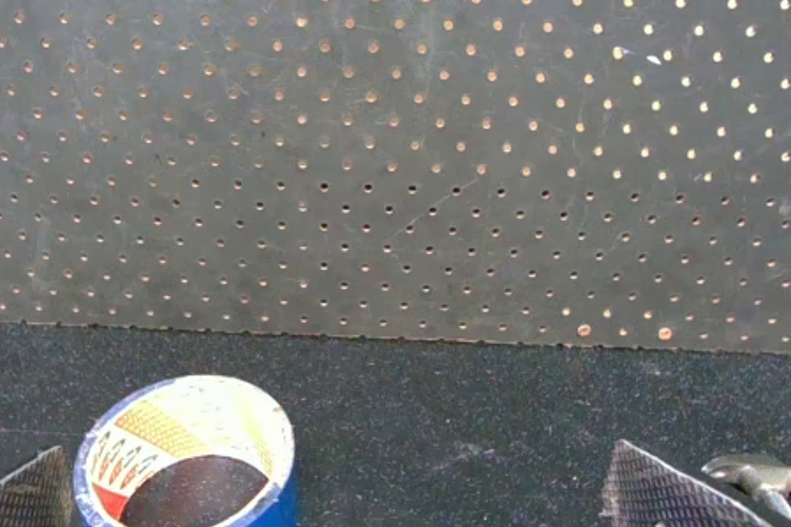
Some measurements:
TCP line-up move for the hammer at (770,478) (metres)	0.200 to the right, 0.137 down
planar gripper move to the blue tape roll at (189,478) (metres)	0.076 to the left, 0.149 down
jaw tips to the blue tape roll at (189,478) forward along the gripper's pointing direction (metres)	0.128
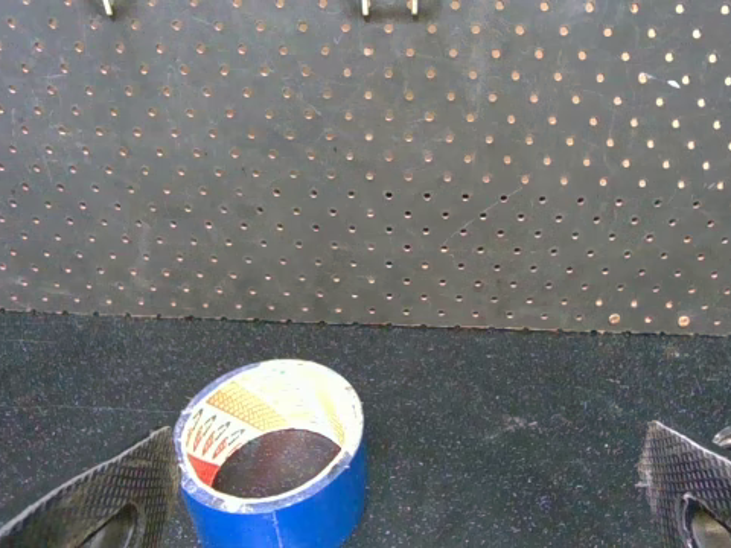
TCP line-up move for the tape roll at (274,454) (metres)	0.078 to the left, 0.145 down
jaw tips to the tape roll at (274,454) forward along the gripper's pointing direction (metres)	0.124
